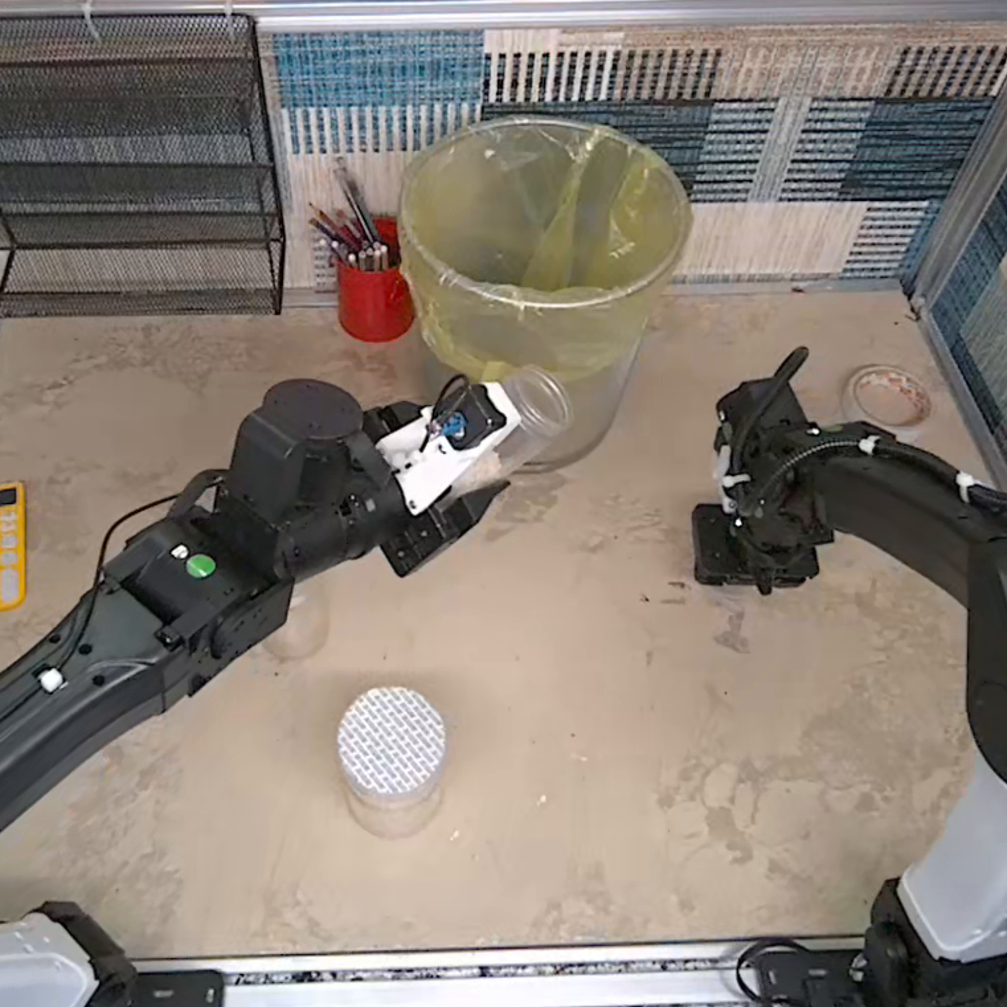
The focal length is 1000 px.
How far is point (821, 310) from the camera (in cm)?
122.4
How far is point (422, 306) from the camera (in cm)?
92.8
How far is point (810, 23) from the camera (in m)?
1.00
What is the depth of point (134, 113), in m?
1.07
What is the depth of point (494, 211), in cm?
103.4
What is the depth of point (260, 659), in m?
0.94
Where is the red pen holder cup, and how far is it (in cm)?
(376, 311), 117.8 cm
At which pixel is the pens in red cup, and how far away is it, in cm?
(365, 248), 104.5 cm
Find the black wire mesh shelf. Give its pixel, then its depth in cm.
(77, 166), 112.3 cm
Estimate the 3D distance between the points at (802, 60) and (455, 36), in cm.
36.2
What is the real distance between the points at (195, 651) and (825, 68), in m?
0.89
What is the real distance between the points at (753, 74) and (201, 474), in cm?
77.6
